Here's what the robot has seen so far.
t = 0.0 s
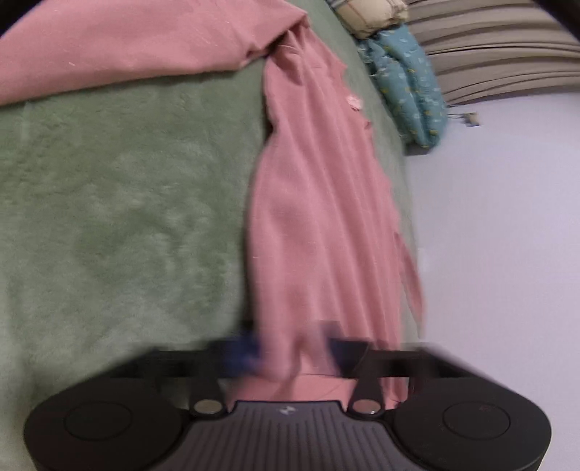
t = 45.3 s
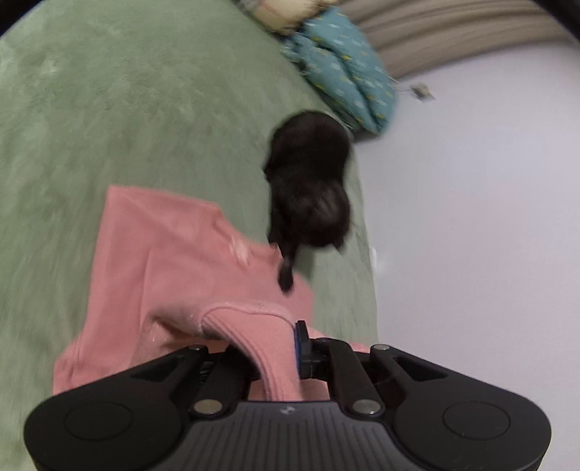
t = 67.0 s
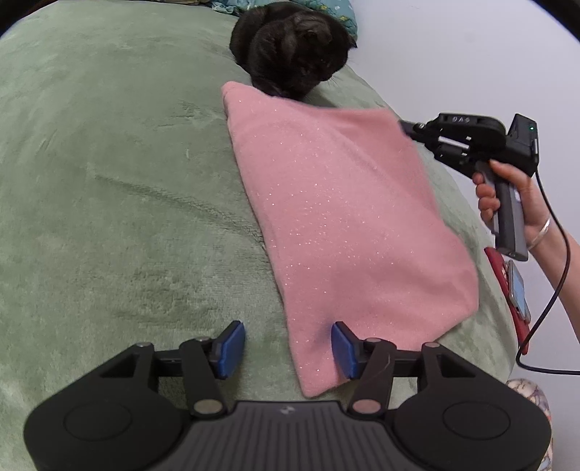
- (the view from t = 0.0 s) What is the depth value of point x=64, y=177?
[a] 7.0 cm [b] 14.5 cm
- a
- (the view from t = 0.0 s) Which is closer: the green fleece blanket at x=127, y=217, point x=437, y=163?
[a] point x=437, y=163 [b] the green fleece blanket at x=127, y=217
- b
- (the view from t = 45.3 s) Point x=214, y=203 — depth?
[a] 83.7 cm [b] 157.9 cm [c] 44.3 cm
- c
